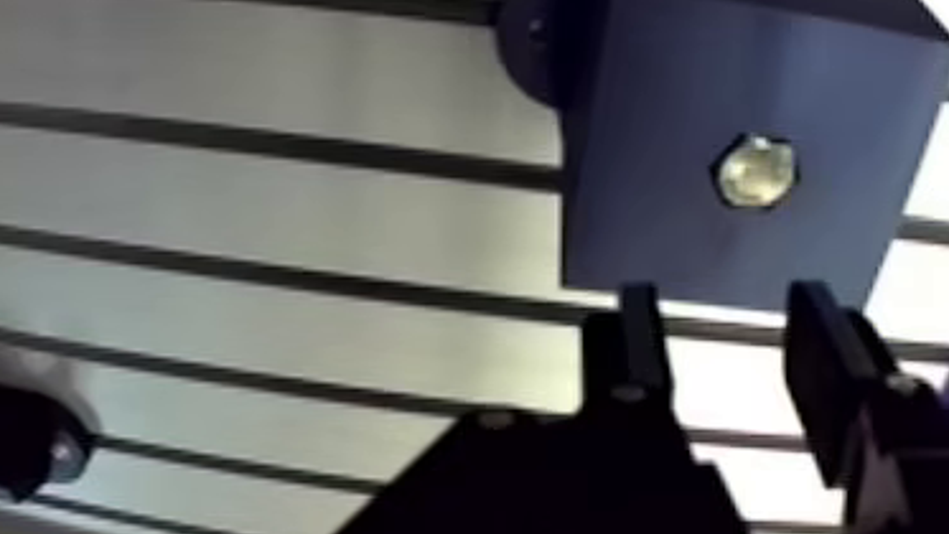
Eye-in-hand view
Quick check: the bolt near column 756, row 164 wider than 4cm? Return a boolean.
False

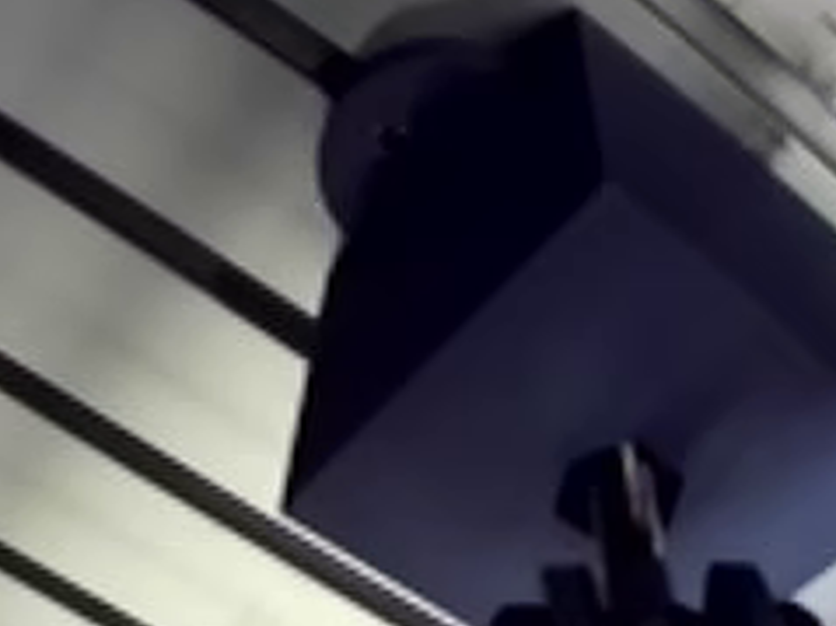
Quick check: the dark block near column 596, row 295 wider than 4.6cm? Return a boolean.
True

